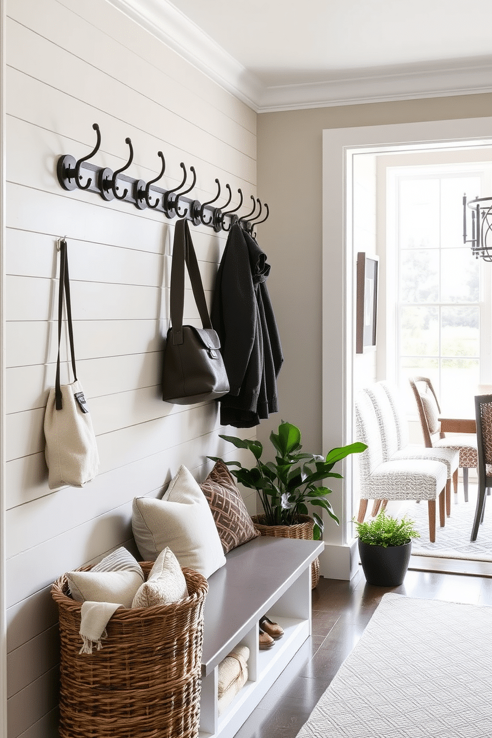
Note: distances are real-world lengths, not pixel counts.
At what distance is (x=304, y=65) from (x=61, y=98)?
1.66 meters

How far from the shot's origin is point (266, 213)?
3921 mm

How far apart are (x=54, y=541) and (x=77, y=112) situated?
48.8 inches

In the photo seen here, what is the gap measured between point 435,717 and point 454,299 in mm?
4078

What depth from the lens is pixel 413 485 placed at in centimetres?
435

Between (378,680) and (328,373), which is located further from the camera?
(328,373)

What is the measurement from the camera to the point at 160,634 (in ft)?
6.26

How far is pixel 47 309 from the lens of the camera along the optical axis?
2069 millimetres

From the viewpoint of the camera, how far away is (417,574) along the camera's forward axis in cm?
395

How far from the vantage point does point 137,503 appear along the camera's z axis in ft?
8.21

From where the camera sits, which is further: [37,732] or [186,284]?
[186,284]

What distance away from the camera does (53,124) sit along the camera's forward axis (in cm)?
209

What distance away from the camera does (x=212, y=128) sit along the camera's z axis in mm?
3290

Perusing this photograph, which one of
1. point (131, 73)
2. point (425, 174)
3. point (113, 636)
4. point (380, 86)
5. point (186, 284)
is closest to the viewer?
point (113, 636)

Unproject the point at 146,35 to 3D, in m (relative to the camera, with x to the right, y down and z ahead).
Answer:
(-0.35, -1.19, 2.68)

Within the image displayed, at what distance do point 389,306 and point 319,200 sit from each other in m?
2.41

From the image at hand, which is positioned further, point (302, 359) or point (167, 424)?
point (302, 359)

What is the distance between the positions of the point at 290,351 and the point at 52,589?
2.15 m

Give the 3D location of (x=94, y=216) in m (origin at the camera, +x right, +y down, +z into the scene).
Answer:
(-0.46, -0.47, 2.31)

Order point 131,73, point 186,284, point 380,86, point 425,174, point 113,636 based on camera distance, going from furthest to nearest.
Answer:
point 425,174
point 380,86
point 186,284
point 131,73
point 113,636

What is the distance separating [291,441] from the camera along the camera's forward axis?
357 centimetres

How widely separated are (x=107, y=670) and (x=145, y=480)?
33.0 inches

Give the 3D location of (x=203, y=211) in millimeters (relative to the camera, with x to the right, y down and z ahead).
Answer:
(-174, -650, 3128)
